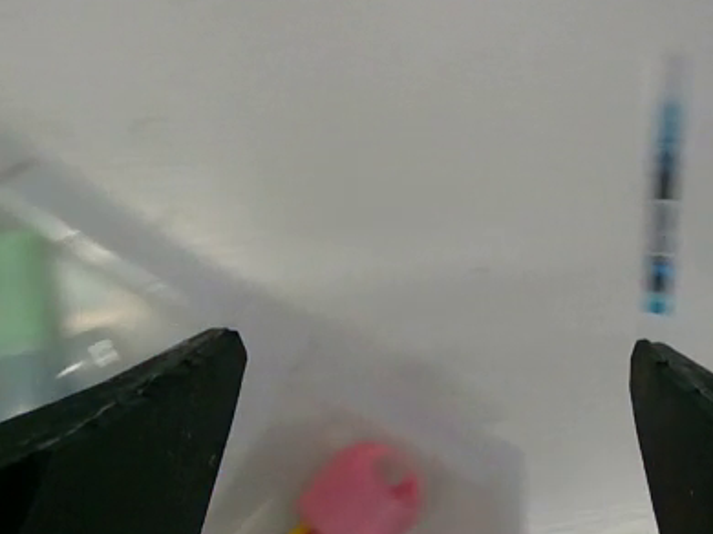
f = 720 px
[request] Left of the end effector or right of it, where's the blurred green highlighter at [13, 293]?
A) left
B) right
[reply] A
[request] Distance the end effector must still advance to draw level with the blurred green highlighter at [13, 293]?
A) 0.06m
B) 0.04m
C) 0.08m
D) 0.03m
[reply] C
